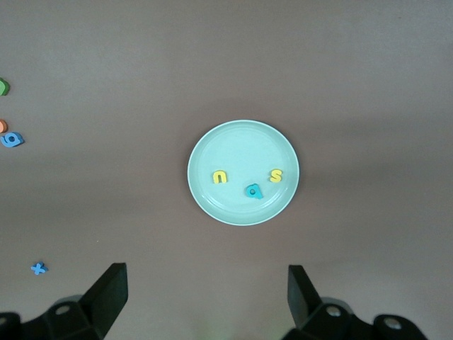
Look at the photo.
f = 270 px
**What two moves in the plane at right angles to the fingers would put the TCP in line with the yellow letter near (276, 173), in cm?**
10.2 to the right, then 1.5 up

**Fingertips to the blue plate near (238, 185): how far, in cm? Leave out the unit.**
35.6

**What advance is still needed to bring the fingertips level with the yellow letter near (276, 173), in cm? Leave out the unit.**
34.1

